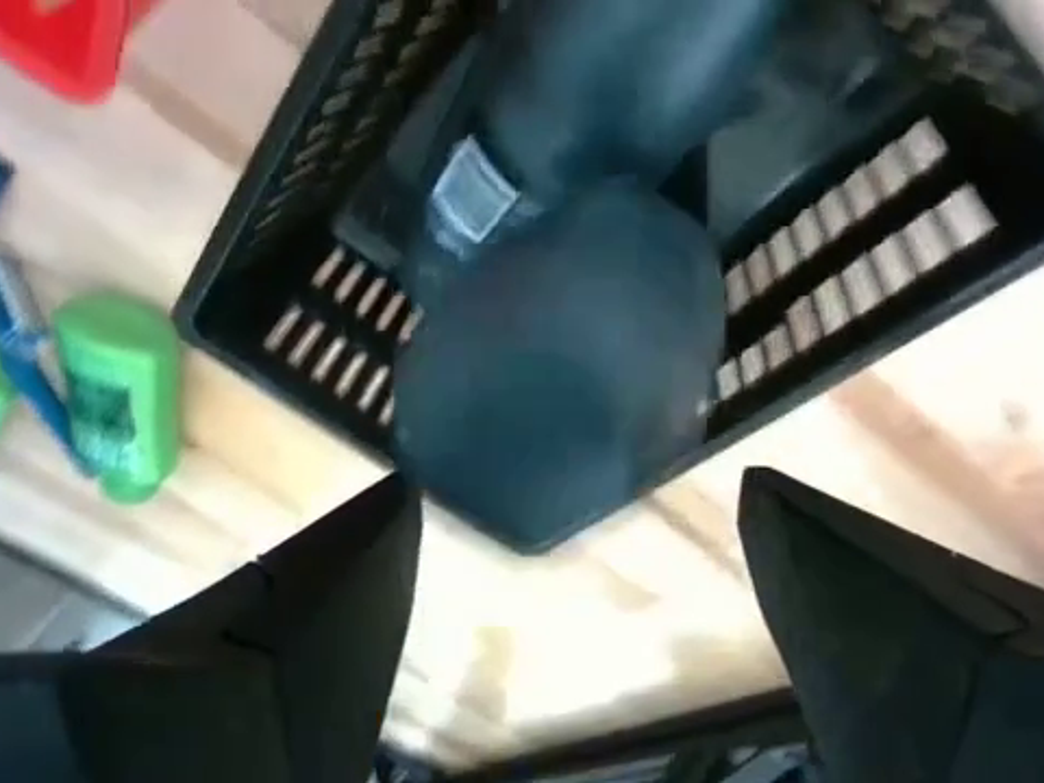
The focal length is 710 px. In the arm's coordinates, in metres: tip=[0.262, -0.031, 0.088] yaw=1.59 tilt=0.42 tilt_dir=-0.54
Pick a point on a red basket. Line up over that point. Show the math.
Red basket: at (57, 35)
Where the gripper would land: (660, 214)
Error right in the image ≈ -0.109 m
Error up in the image ≈ 0.051 m
Image right, in the arm's axes = (cos(yaw), sin(yaw)) = (cos(1.59), sin(1.59)) = (-0.019, 1.000)
Image up, in the arm's axes = (-sin(yaw), cos(yaw)) = (-1.000, -0.019)
Move = error right × image right + error up × image up = -0.109 × (-0.019, 1.000) + 0.051 × (-1.000, -0.019) = (-0.049, -0.110) m
Target = tip + move = (0.262, -0.031) + (-0.049, -0.110) = (0.213, -0.141) m
Length of the move = √((-0.049)² + (-0.110)²) = 0.120 m
Lined up already (within 0.02 m)? 0.120 ≥ 0.02, so no
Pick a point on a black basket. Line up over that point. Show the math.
Black basket: at (971, 188)
Where the gripper would land: (660, 214)
Error right in the image ≈ 0.054 m
Error up in the image ≈ 0.033 m
Image right, in the arm's axes = (cos(yaw), sin(yaw)) = (cos(1.59), sin(1.59)) = (-0.019, 1.000)
Image up, in the arm's axes = (-sin(yaw), cos(yaw)) = (-1.000, -0.019)
Move = error right × image right + error up × image up = 0.054 × (-0.019, 1.000) + 0.033 × (-1.000, -0.019) = (-0.034, 0.053) m
Target = tip + move = (0.262, -0.031) + (-0.034, 0.053) = (0.228, 0.022) m
Length of the move = √((-0.034)² + 0.053²) = 0.063 m
Lined up already (within 0.02 m)? 0.063 ≥ 0.02, so no
